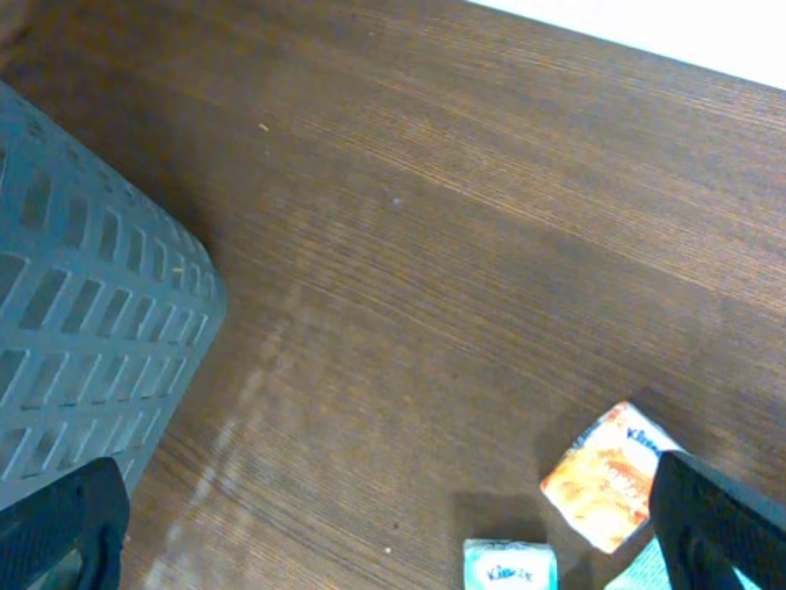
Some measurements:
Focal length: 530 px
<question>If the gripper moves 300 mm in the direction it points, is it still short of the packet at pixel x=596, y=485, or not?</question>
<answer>No.</answer>
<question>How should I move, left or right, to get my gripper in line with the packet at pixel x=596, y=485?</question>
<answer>right</answer>
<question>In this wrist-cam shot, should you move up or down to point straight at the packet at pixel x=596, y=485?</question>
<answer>down</answer>
